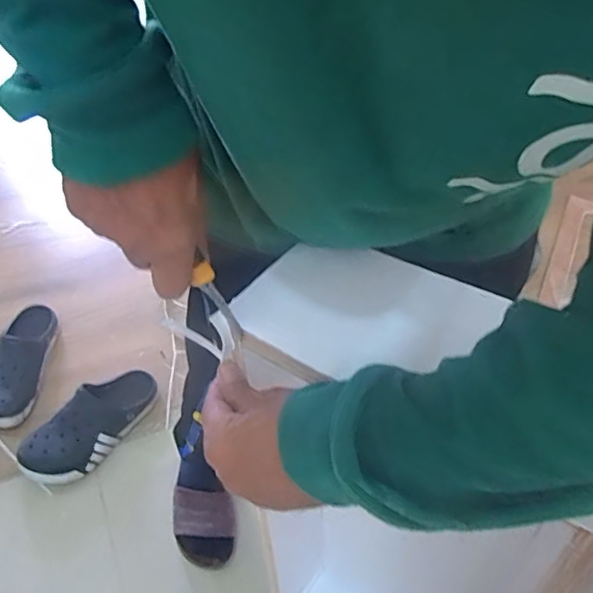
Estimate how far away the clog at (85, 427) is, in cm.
97.0
